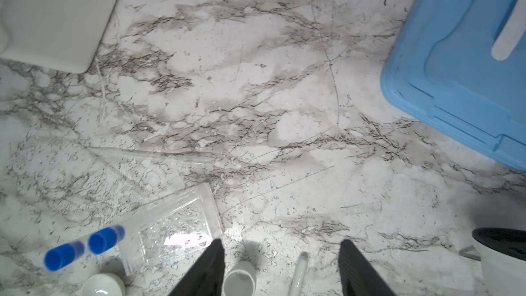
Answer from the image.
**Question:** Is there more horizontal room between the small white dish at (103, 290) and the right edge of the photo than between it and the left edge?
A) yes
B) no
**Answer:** A

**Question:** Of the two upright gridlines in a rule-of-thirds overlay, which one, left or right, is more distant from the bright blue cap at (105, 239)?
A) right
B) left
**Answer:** A

